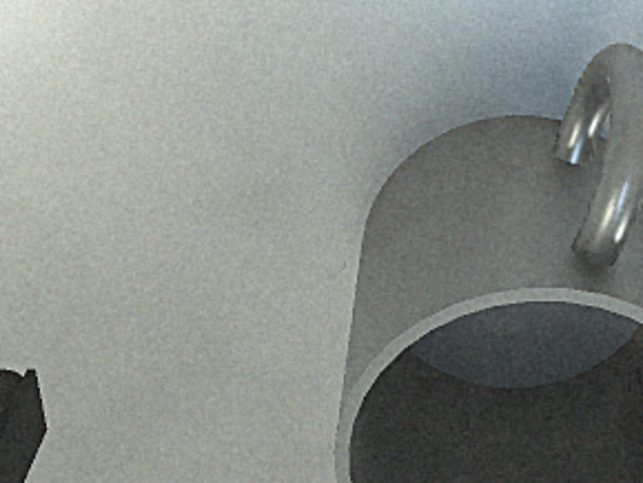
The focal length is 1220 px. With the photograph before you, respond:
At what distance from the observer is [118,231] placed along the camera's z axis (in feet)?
1.129

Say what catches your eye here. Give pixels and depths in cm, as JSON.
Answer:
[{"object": "mug", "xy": [526, 386], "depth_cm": 35.1}]

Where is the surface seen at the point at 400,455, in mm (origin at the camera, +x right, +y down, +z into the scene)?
(20, 53, 303)

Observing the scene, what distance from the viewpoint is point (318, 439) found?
0.371 m

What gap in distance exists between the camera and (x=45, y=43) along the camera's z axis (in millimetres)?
321

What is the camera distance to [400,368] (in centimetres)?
33.5

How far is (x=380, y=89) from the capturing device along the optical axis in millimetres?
318

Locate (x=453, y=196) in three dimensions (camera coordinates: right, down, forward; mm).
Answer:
(31, -11, 284)

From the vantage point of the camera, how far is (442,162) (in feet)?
1.000

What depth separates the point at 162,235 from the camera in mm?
343

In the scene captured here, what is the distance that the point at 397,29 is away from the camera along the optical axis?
31.0 centimetres
